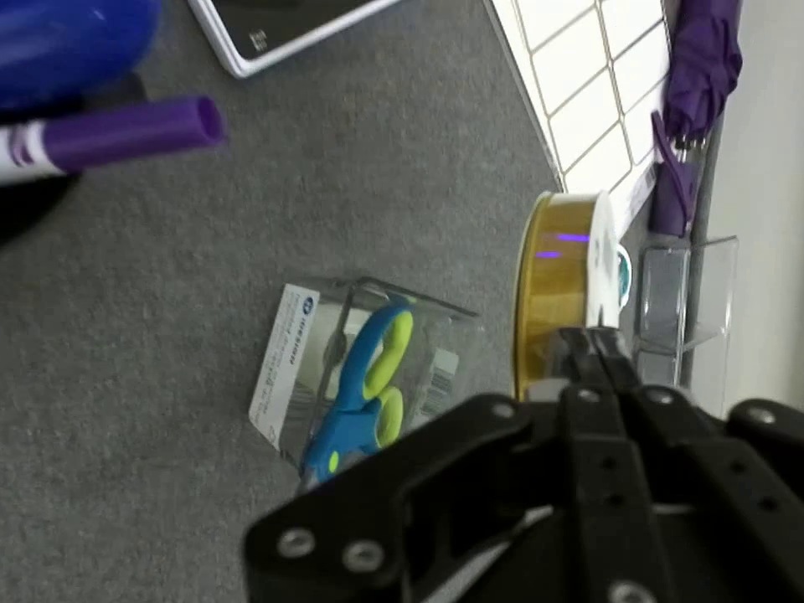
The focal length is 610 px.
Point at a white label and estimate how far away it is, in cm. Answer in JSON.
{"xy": [298, 306], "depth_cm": 34.3}
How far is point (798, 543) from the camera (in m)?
0.08
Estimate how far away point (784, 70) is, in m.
0.70
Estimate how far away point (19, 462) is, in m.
0.27
